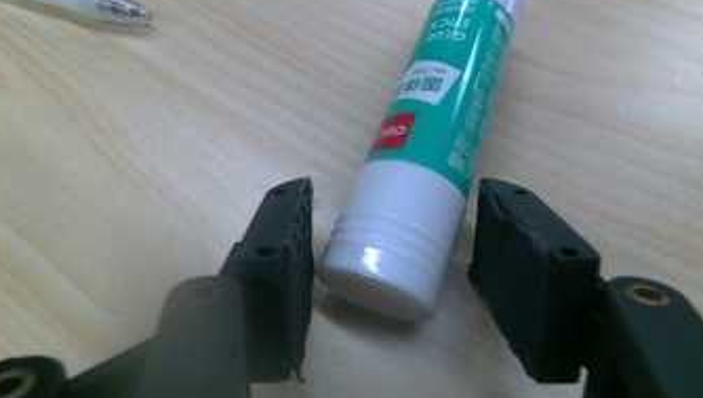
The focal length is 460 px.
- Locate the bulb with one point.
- I don't see the bulb anywhere in the frame.
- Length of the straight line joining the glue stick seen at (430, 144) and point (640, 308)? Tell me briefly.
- About 0.048 m, straight-line.
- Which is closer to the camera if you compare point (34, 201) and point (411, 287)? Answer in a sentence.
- Point (411, 287) is the nearer one.
